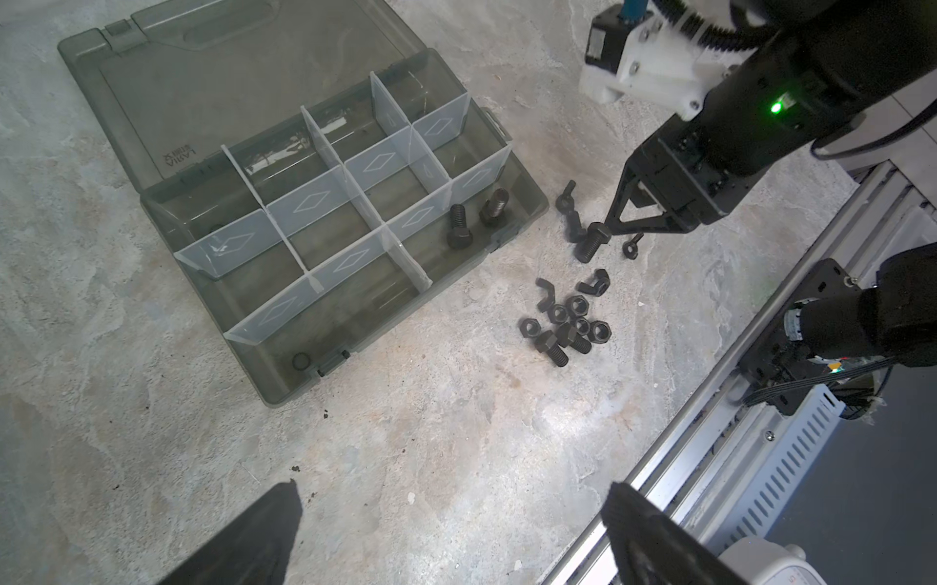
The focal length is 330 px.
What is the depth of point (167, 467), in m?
0.27
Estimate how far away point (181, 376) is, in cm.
28.0
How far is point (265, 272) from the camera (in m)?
0.31
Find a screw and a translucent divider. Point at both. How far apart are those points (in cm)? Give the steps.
Screw: at (593, 232), depth: about 35.5 cm
Translucent divider: at (437, 126), depth: about 32.8 cm
Offset across the image: about 19.3 cm
Depth offset = 35.5 - 32.8 = 2.7 cm
Straight-line distance = sqrt(offset across the image^2 + depth offset^2) = sqrt(19.3^2 + 2.7^2) = 19.5 cm
